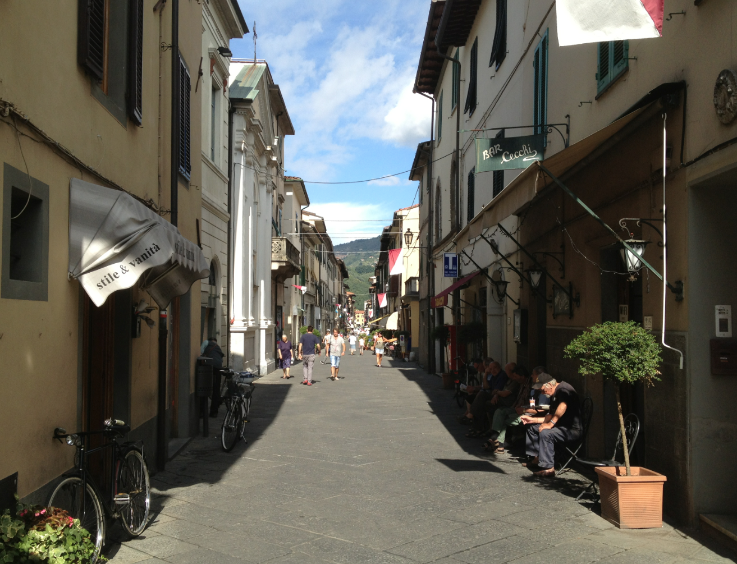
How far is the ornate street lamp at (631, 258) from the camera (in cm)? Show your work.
Opposite edges: (632, 239), (632, 273)
True size ≈ 30.6 cm
Size in the image = 273 - 239 = 34 px
Focal length ≈ 700 px
Depth = focal length × true size / size in the image = 700 × 30.6 / 34 = 630.0 cm
